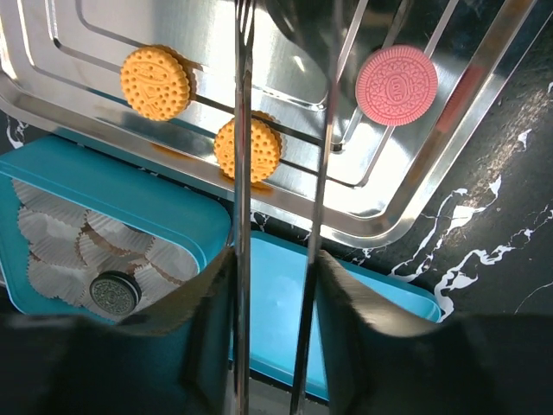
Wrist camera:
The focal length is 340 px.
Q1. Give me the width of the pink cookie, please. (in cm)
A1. 4.5 cm

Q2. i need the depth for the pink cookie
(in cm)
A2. 19.6 cm

